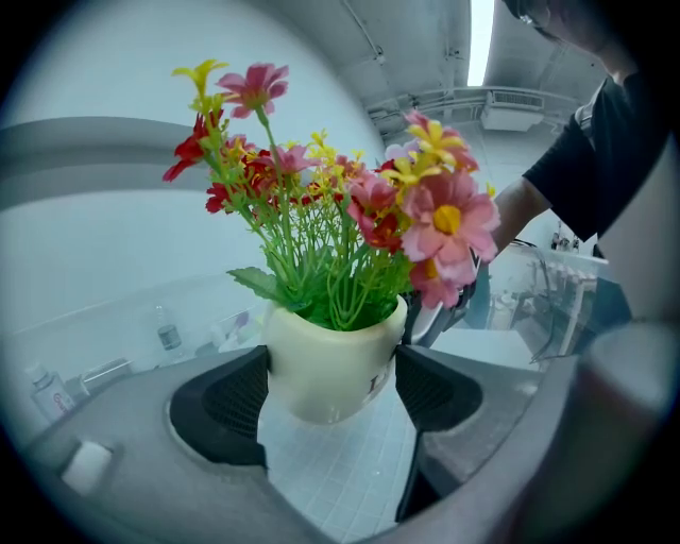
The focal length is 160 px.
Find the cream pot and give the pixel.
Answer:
(324, 367)

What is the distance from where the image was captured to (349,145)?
1.232 m

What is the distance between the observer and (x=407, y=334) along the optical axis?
0.342 ft

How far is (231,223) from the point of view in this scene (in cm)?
59.1

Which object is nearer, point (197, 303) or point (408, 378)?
point (408, 378)

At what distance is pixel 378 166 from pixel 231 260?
2.310 metres

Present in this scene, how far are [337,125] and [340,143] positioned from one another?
7.03 inches

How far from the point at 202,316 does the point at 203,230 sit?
319mm

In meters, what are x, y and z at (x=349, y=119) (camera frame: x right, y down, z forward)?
(0.122, -1.504, 1.265)

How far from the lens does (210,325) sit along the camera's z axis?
0.484 m

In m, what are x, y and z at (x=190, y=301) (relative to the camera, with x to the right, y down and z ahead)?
(-0.506, 0.113, 0.437)

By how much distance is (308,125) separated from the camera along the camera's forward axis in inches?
30.40

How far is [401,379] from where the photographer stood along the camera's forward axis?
0.077 m

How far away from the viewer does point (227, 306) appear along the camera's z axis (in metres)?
0.560

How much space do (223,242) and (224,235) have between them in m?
0.031

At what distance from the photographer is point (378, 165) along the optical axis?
2058mm
